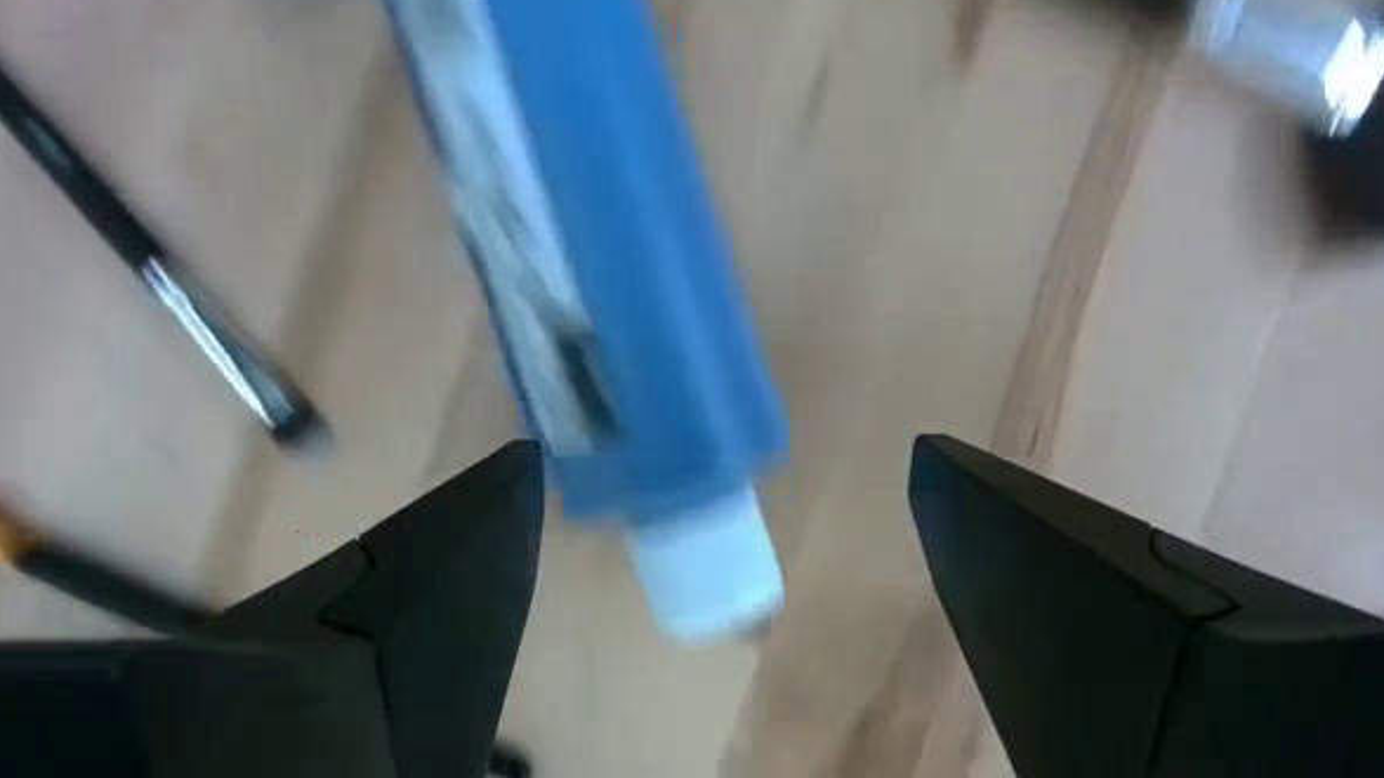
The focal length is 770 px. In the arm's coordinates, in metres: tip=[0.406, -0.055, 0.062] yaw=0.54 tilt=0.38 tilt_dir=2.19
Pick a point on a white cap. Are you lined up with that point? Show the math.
White cap: pixel (701, 578)
Going straight down, the gripper lands at: (734, 460)
Offset right in the picture: about -0.006 m
Offset up in the picture: about -0.023 m
Picture right, in the arm's axes = (cos(yaw), sin(yaw)) = (cos(0.54), sin(0.54)) = (0.858, 0.514)
Picture up, in the arm's axes = (-sin(yaw), cos(yaw)) = (-0.514, 0.858)
Move = offset right * picture right + offset up * picture up = -0.006 * (0.858, 0.514) + (-0.023) * (-0.514, 0.858) = (0.007, -0.023) m
Target = tip + move = (0.406, -0.055) + (0.007, -0.023) = (0.413, -0.078) m
Distance to move = sqrt(0.007^2 + (-0.023)^2) = 0.024 m
Lined up (within 0.02 m)? 0.024 >= 0.02, so no
